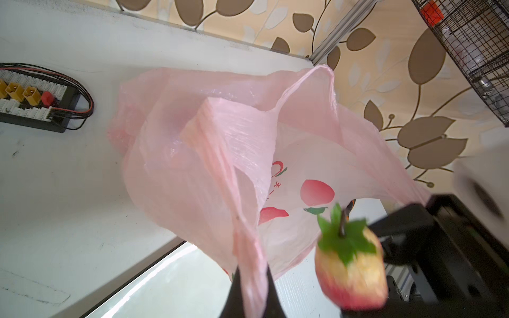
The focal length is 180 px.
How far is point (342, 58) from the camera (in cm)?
69.9
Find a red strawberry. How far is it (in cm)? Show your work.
Position in the image: (349, 259)
Opposite edges: (315, 261), (382, 252)
Apparent size = sqrt((382 - 315)**2 + (261 - 252)**2) = 68 px
True size ~ 4.3 cm
Distance = focal length * true size / apparent size = 180 * 4.3 / 68 = 11.4 cm
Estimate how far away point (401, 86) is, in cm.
57.1
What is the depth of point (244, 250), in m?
0.085
